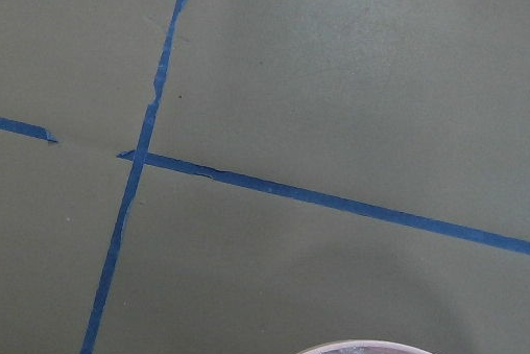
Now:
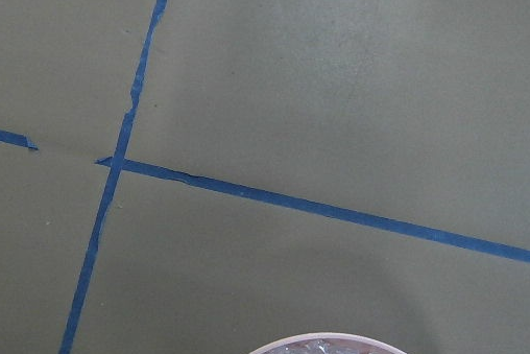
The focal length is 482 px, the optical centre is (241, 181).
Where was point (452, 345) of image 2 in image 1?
[489, 349]
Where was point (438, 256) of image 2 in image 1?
[476, 257]
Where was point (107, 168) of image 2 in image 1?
[130, 162]
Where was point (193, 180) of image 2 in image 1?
[219, 175]
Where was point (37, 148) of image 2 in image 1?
[56, 141]
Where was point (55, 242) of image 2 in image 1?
[76, 239]
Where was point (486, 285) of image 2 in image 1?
[526, 288]
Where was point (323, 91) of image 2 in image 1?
[357, 82]
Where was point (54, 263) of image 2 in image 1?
[75, 260]
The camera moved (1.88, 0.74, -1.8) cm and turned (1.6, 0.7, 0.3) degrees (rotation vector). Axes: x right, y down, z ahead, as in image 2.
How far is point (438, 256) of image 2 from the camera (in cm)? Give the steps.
Same point in image 1: (476, 257)
Lens distortion: small
Without the rotation = (476, 257) rotated by (-1.6, -0.7, -0.3) degrees = (470, 269)
Parallax in x = 470 − 438 = 32 px
Pixels from centre = 470 − 241 = 229 px
Depth = (focal length × move right − pixels from centre × move ahead) / parallax = (482 × 1.88 − 229 × (-1.8)) / 32 = (906.16 − (-412.2)) / 32 = 1318.36 / 32 = 41.2 cm
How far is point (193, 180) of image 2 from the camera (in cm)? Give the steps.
Same point in image 1: (219, 175)
Lens distortion: small
Without the rotation = (219, 175) rotated by (-1.6, -0.7, -0.3) degrees = (213, 189)
Parallax in x = 213 − 193 = 20 px
Pixels from centre = 213 − 241 = -28 px
Depth = (focal length × move right − pixels from centre × move ahead) / parallax = (482 × 1.88 − (-28) × (-1.8)) / 20 = (906.16 − 50.4) / 20 = 855.76 / 20 = 42.8 cm
